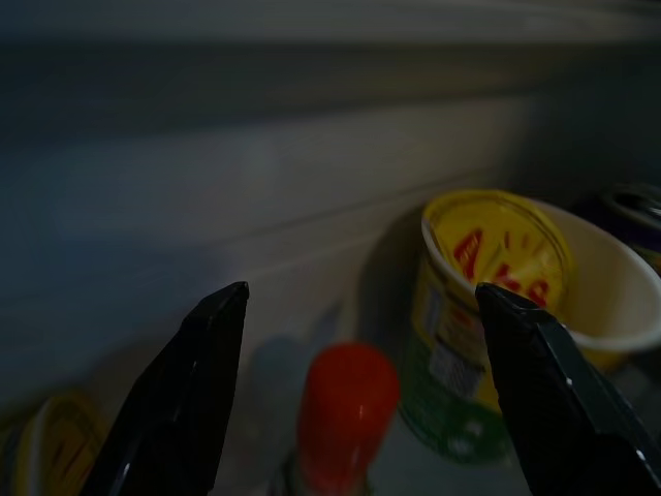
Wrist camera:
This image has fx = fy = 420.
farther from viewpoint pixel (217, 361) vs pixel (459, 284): pixel (459, 284)
